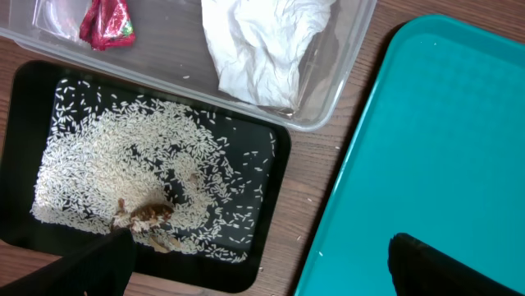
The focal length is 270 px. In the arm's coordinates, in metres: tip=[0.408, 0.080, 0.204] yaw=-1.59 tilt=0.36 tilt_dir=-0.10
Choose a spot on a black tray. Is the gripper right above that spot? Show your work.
Black tray: at (203, 271)
Where the gripper would land: (257, 161)
Error right in the image ≈ -0.062 m
Error up in the image ≈ -0.133 m
Image right, in the arm's axes = (cos(yaw), sin(yaw)) = (cos(-1.59), sin(-1.59)) = (-0.019, -1.000)
Image up, in the arm's axes = (-sin(yaw), cos(yaw)) = (1.000, -0.019)
Move = error right * image right + error up * image up = -0.062 * (-0.019, -1.000) + (-0.133) * (1.000, -0.019) = (-0.132, 0.065) m
Goal = tip + move = (0.408, 0.080) + (-0.132, 0.065) = (0.276, 0.145) m
Length of the move = sqrt((-0.132)^2 + 0.065^2) = 0.147 m
Lined up (within 0.02 m)? 0.147 >= 0.02, so no
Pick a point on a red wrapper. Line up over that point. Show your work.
Red wrapper: at (107, 28)
Where the gripper would land: (257, 161)
Error right in the image ≈ -0.150 m
Error up in the image ≈ 0.134 m
Image right, in the arm's axes = (cos(yaw), sin(yaw)) = (cos(-1.59), sin(-1.59)) = (-0.019, -1.000)
Image up, in the arm's axes = (-sin(yaw), cos(yaw)) = (1.000, -0.019)
Move = error right * image right + error up * image up = -0.150 * (-0.019, -1.000) + 0.134 * (1.000, -0.019) = (0.137, 0.147) m
Goal = tip + move = (0.408, 0.080) + (0.137, 0.147) = (0.545, 0.227) m
Length of the move = sqrt(0.137^2 + 0.147^2) = 0.201 m
Lined up before moving (within 0.02 m)? 0.201 >= 0.02, so no
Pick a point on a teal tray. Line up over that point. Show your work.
Teal tray: at (431, 181)
Where the gripper would land: (257, 161)
Error right in the image ≈ 0.204 m
Error up in the image ≈ -0.022 m
Image right, in the arm's axes = (cos(yaw), sin(yaw)) = (cos(-1.59), sin(-1.59)) = (-0.019, -1.000)
Image up, in the arm's axes = (-sin(yaw), cos(yaw)) = (1.000, -0.019)
Move = error right * image right + error up * image up = 0.204 * (-0.019, -1.000) + (-0.022) * (1.000, -0.019) = (-0.026, -0.204) m
Goal = tip + move = (0.408, 0.080) + (-0.026, -0.204) = (0.382, -0.124) m
Length of the move = sqrt((-0.026)^2 + (-0.204)^2) = 0.206 m
Lined up before moving (within 0.02 m)? 0.206 >= 0.02, so no
